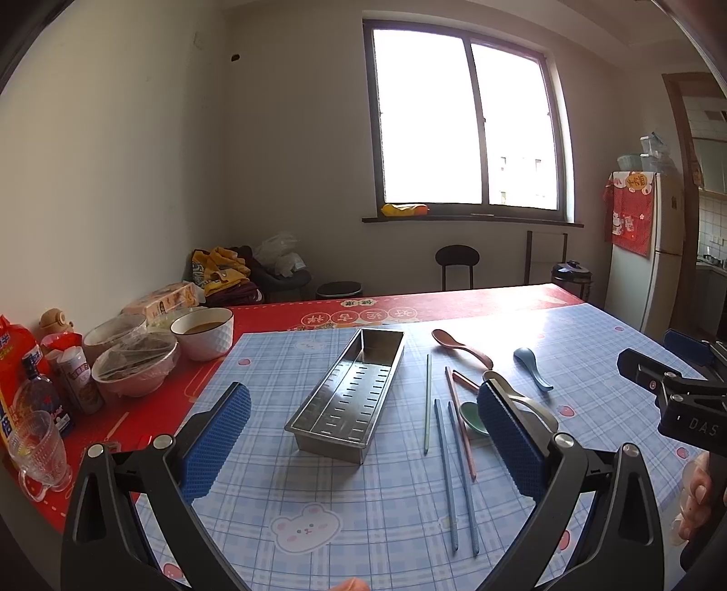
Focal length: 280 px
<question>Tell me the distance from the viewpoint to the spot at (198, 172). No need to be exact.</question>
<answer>3 ft</answer>
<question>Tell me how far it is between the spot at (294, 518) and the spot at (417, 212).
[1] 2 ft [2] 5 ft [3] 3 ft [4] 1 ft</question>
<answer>[2] 5 ft</answer>
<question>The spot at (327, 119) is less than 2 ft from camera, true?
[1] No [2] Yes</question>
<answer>[1] No</answer>
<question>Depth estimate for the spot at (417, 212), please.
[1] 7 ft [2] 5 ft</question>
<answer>[2] 5 ft</answer>
